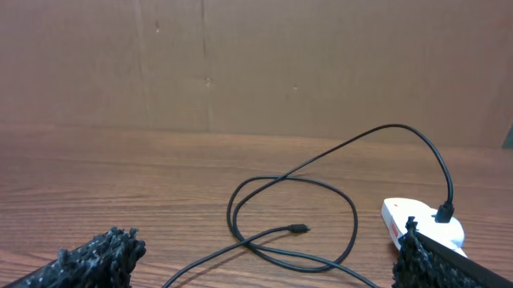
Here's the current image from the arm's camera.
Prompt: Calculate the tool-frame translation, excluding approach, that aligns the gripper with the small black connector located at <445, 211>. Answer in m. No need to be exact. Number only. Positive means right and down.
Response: (0.19, 0.11)

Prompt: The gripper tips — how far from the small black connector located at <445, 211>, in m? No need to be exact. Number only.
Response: 0.27

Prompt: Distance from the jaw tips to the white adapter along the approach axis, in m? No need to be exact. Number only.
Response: 0.22

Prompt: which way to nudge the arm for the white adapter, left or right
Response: right

